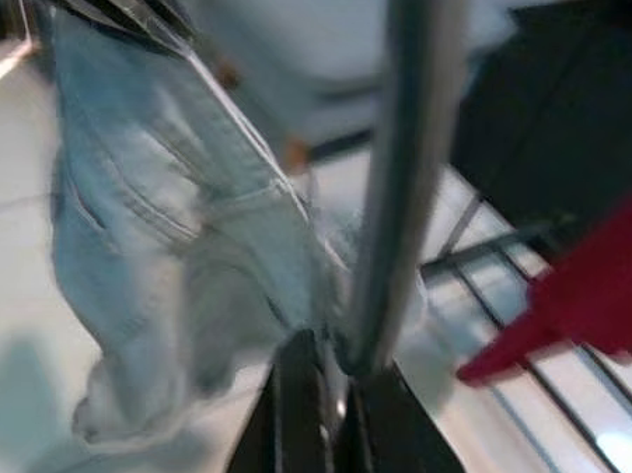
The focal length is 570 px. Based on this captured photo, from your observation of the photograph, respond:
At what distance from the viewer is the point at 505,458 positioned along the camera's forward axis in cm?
89.7

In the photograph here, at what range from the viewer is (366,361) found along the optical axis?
0.07m

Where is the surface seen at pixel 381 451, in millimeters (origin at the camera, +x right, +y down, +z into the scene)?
(8, 26, 68)

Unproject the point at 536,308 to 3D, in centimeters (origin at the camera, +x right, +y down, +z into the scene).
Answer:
(26.9, 8.9, 70.9)

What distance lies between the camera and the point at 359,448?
69 mm

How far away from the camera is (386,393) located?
7.6cm

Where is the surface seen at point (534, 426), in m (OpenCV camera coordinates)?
(0.360, 0.314, 0.944)

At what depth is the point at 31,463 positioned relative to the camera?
760 mm

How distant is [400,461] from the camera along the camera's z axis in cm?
6.8

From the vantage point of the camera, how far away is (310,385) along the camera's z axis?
0.08 metres

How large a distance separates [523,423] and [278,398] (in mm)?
980

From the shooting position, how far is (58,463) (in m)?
0.77

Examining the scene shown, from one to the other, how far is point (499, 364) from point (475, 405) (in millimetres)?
192

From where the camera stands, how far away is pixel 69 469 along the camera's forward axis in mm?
765
